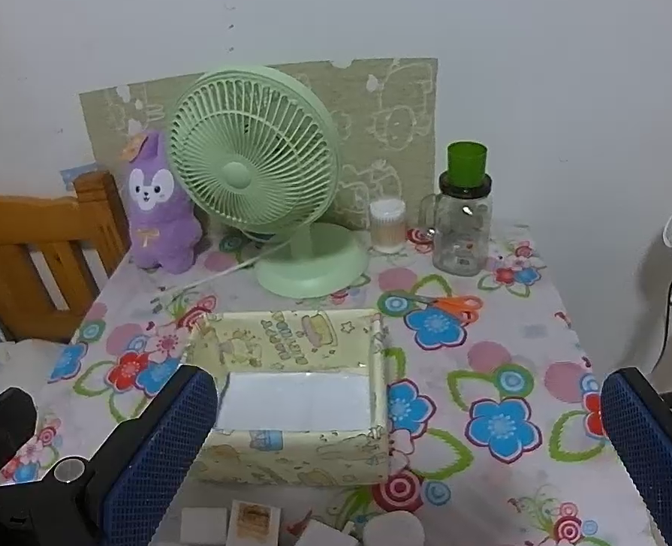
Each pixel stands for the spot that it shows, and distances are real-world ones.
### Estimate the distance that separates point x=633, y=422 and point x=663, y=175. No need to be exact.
82 cm

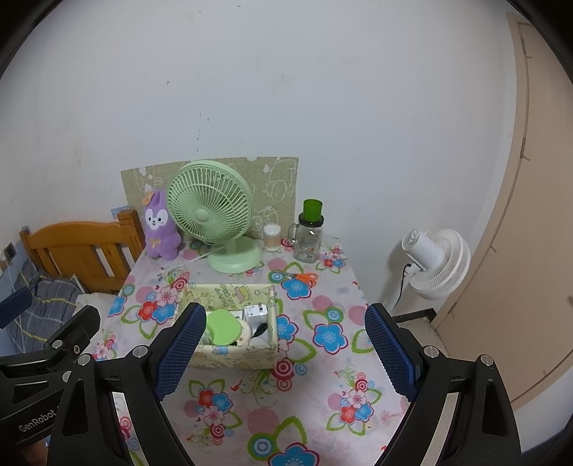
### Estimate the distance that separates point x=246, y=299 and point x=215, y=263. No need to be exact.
22 cm

